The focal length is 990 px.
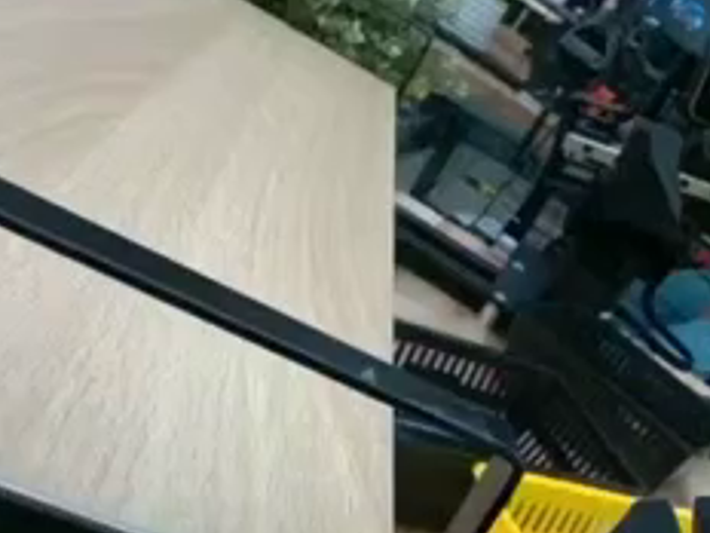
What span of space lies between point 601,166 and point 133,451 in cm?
51.2

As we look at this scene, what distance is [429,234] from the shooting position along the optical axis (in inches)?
32.25

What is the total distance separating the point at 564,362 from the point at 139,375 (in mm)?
573

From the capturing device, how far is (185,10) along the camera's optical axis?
1.363 feet

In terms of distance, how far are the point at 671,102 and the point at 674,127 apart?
0.80 inches

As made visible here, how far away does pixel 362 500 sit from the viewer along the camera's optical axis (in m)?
0.17

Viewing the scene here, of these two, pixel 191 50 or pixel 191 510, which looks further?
pixel 191 50

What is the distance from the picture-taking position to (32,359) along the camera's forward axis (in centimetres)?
16.1

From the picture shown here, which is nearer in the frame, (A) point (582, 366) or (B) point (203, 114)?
(B) point (203, 114)

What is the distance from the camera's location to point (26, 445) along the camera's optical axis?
0.14 metres

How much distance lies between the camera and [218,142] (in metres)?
0.30

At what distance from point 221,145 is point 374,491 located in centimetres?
14.8

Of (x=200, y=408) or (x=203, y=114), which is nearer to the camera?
(x=200, y=408)

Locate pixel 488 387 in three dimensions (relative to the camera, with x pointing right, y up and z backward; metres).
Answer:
(0.088, -0.080, -0.653)

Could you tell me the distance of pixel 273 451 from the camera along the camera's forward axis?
0.549ft

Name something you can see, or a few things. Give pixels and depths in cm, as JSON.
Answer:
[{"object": "table", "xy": [62, 117], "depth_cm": 25.4}]

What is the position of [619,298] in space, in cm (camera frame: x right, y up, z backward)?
(20.4, -2.3, -75.0)

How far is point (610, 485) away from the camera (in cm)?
61.0
